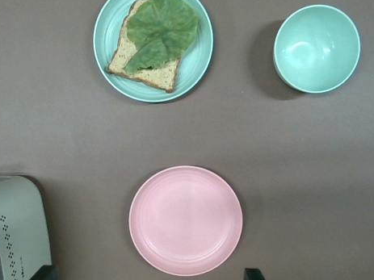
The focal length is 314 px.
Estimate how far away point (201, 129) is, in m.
0.551
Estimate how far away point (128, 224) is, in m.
0.571
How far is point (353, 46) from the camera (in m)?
0.486
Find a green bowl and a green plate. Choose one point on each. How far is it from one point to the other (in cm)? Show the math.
Green bowl: at (315, 49), depth ≈ 52.1 cm
Green plate: at (198, 61), depth ≈ 52.9 cm
Difference across the image ≈ 19.7 cm
Depth difference = 52.9 − 52.1 = 0.8 cm
Distance = √(difference across the image² + depth difference²) = √(19.7² + 0.8²) = 19.7 cm
